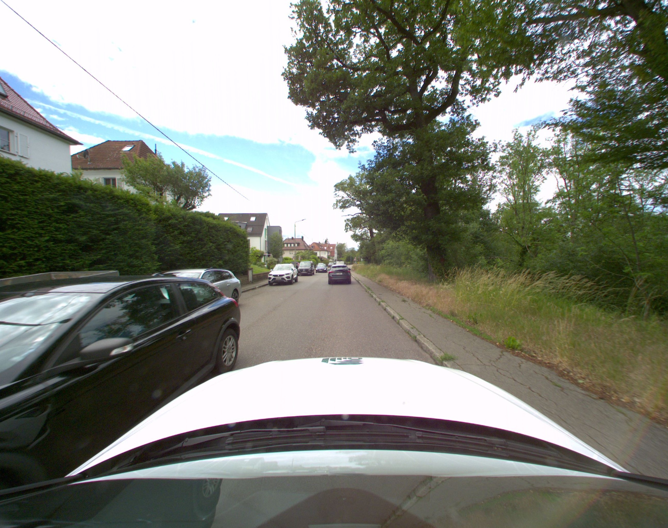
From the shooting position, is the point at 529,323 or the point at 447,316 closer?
the point at 529,323

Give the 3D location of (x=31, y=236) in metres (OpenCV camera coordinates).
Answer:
(-6.92, -0.58, 5.63)

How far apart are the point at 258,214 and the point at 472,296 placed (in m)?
61.2

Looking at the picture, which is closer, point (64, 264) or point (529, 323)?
point (529, 323)

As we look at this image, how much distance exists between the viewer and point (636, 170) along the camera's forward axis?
4864 mm

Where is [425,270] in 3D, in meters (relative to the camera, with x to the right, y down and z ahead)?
(7.09, 0.61, 20.30)

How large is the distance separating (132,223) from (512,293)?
11.9m

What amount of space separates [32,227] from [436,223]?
14.4 meters

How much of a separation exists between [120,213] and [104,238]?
87 cm

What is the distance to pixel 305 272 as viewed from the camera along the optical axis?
31441 mm

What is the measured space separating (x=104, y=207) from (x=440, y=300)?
10430mm

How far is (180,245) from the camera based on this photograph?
11238 mm

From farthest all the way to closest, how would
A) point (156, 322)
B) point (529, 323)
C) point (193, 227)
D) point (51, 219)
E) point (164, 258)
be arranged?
point (193, 227) → point (164, 258) → point (51, 219) → point (529, 323) → point (156, 322)

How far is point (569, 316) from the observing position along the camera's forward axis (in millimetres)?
5067

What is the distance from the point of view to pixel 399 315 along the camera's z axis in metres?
6.95

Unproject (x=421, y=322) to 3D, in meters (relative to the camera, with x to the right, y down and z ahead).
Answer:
(2.04, 1.45, 6.16)

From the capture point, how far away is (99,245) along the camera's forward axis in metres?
7.65

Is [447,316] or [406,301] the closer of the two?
[447,316]

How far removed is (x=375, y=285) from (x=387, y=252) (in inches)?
864

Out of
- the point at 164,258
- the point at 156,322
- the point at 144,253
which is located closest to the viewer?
the point at 156,322

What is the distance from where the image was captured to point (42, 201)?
585 cm

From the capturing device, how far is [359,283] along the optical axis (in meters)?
19.8

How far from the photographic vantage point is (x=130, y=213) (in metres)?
8.14
